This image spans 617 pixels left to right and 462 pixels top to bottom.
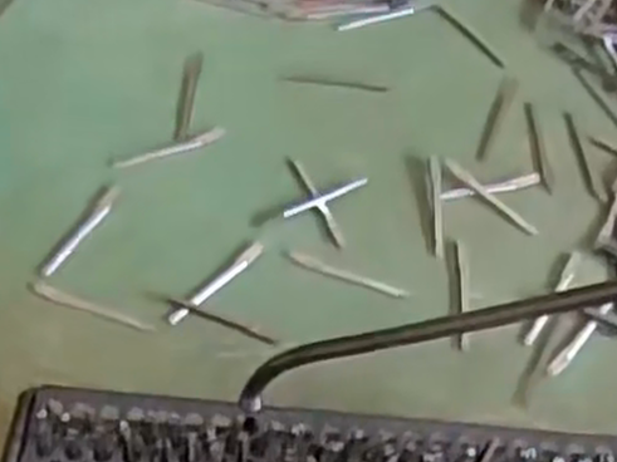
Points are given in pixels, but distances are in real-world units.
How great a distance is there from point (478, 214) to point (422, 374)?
0.109 m

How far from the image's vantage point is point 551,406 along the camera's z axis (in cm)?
50.3

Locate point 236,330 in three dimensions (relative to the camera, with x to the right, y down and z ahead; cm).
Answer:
(-3.7, 5.2, 51.5)

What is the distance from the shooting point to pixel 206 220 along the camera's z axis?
55.4cm

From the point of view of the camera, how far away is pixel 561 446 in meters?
0.421

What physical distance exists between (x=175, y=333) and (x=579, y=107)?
28.7 cm

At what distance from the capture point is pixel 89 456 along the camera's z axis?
0.409 metres

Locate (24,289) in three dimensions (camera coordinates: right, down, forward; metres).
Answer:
(-0.148, 0.031, 0.526)

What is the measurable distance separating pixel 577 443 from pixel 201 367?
0.187m

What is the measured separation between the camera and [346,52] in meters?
0.627

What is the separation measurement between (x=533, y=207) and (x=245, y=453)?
24.3cm

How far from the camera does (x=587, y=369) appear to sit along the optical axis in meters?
0.514

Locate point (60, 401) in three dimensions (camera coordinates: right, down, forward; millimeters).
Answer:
(-104, 72, 421)

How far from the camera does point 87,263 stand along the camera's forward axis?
53.6 centimetres

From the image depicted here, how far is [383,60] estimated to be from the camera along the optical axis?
62.3 cm

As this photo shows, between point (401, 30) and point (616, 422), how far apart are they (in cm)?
28.2

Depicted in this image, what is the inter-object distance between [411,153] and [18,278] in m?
0.231

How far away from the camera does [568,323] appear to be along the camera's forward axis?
52.7 cm
